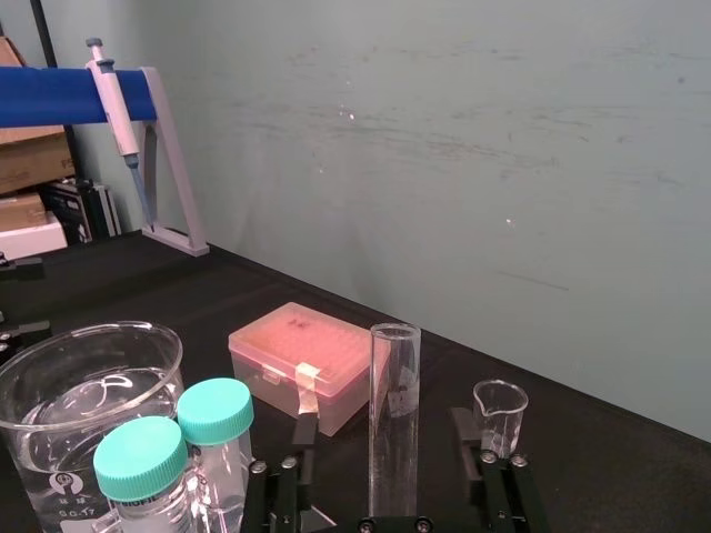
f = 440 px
distance from camera to the spot at x=690, y=164? Measure in centimeters. Leave out the unit.
52.8
Need depth of the spot at x=48, y=466 from the camera. Measure in centimeters. Leave out the unit.
20.8
Tell me how far into the scene the spot at x=98, y=248 sits, measured from the camera. Measure in centimeters. Leave out the unit.
72.7
delta depth the spot at x=377, y=37 vs the spot at x=664, y=60? Measure in centimeters. Leave out the unit.
22.4
Say whether the spot at x=673, y=106 is located less than 22 centimetres from the camera that shot this. (Y/N)
N.
